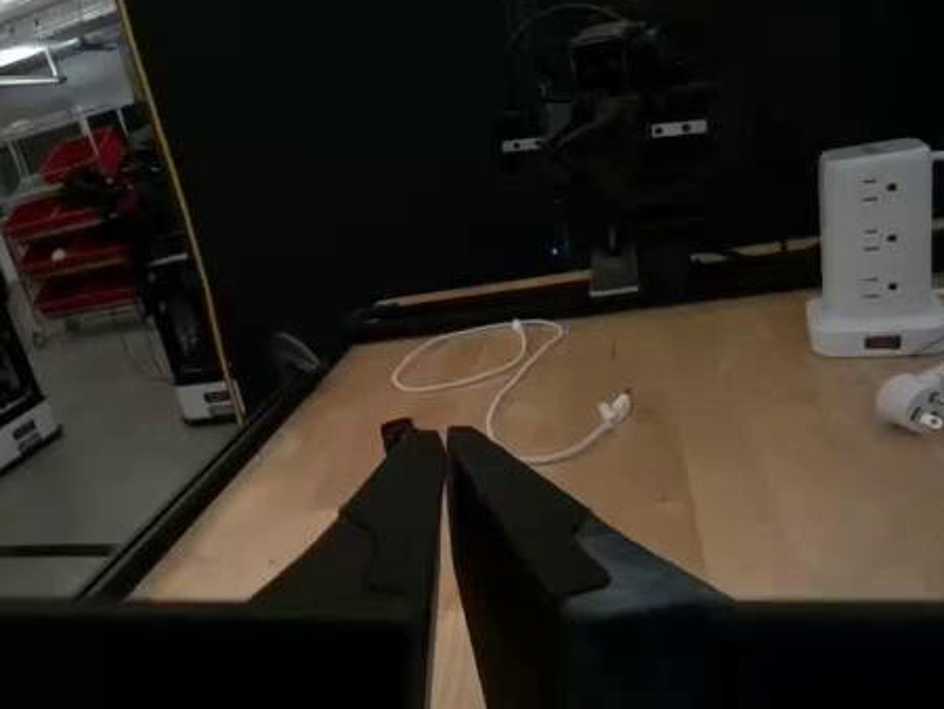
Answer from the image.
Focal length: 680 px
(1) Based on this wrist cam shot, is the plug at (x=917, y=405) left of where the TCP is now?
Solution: no
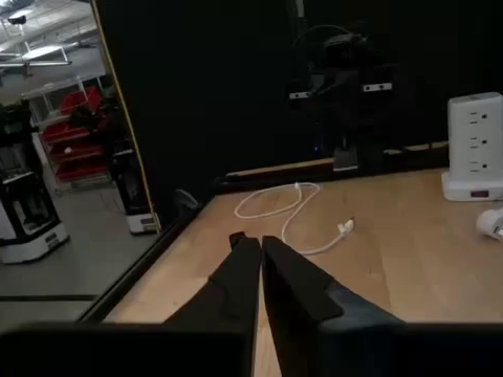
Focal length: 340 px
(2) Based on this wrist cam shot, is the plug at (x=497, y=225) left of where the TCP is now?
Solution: no
